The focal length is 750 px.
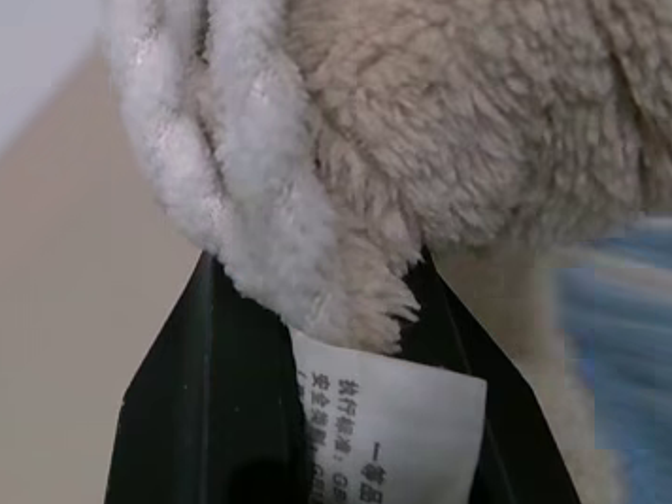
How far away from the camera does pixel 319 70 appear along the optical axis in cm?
6.9

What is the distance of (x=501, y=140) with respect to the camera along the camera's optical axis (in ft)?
0.238

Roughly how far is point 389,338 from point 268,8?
0.103 feet

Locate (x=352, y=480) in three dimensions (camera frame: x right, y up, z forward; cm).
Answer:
(0.1, -1.9, 6.6)

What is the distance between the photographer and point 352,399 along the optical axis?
0.214ft

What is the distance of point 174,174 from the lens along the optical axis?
0.217 ft

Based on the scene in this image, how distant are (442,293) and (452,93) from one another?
0.060ft

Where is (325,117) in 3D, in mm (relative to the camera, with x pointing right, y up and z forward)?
(-1, 12, 68)

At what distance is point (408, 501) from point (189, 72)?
0.138ft

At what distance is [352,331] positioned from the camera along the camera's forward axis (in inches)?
2.63

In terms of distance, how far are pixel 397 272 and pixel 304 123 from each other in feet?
0.052

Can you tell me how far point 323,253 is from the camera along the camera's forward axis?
66mm

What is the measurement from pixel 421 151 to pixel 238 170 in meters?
0.017

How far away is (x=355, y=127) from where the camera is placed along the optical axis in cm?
6.8

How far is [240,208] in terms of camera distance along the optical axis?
0.214 ft

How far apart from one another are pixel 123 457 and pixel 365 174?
1.24 inches

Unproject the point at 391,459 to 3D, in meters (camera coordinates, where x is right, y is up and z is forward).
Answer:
(0.004, -0.017, 0.065)

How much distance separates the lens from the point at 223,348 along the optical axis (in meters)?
0.062
